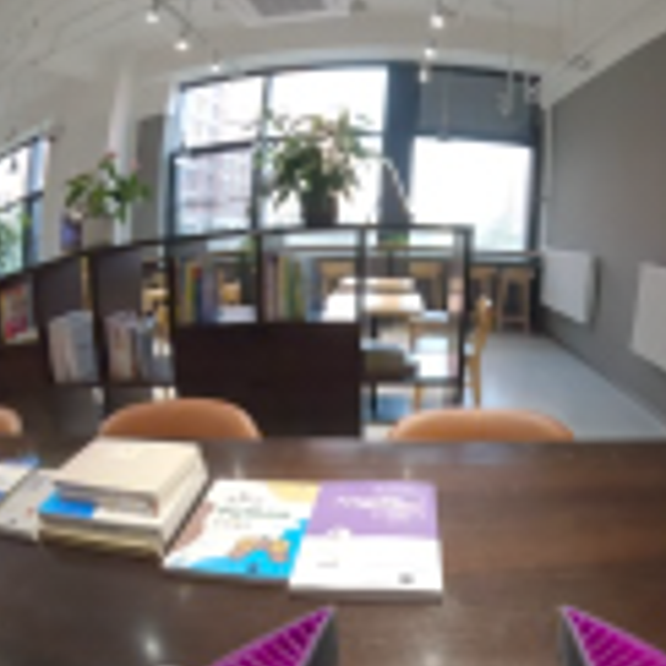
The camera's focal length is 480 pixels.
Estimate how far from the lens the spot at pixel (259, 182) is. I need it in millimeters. Relative to the camera, the spot at pixel (259, 182) sits at a depth of 6160 millimeters.
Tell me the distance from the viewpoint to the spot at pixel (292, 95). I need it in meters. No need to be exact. The distance between the lens and the spot at pixel (292, 95) is 6.11 meters.
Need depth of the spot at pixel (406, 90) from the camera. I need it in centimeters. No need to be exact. The spot at pixel (406, 90) has a depth from the camera of 582 centimeters.
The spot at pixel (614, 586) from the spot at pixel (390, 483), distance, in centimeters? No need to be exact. Between the spot at pixel (614, 586) and the spot at pixel (390, 483), the distance is 40 centimeters.
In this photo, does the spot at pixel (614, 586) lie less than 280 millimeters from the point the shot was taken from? no
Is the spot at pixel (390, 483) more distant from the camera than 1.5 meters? no
